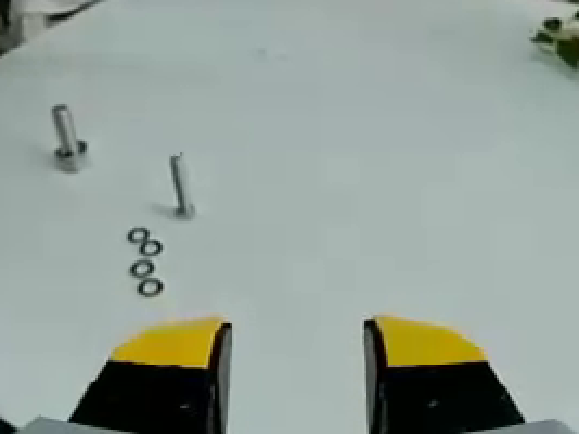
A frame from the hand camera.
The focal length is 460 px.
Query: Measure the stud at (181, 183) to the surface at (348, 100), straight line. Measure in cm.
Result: 26.5 centimetres
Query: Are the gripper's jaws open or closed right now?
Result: They are open.
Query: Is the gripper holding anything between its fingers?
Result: No, there is nothing between its fingers.
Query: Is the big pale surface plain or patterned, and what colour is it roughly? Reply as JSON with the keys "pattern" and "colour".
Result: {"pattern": "plain", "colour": "pale grey-blue"}
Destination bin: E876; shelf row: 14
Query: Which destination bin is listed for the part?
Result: The destination bin listed is E876.
